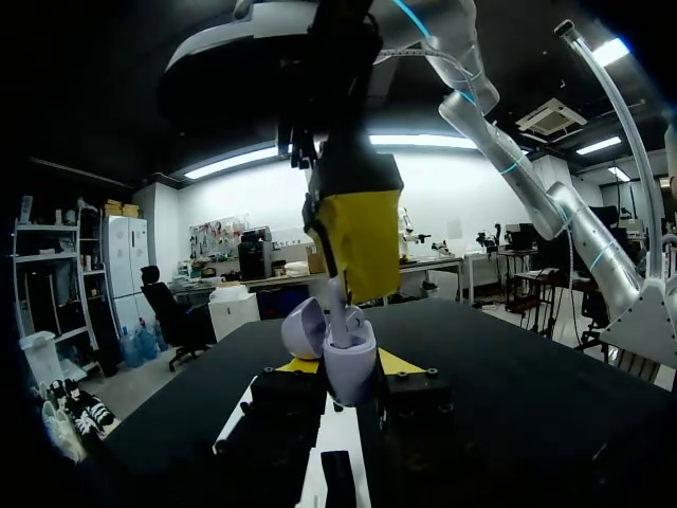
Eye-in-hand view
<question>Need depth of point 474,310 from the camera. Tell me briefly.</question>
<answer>Somewhere near 52 cm.</answer>
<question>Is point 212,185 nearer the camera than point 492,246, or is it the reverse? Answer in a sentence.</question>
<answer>Point 492,246 is in front.</answer>
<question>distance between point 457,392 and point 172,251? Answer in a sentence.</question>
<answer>I get 407 cm.</answer>
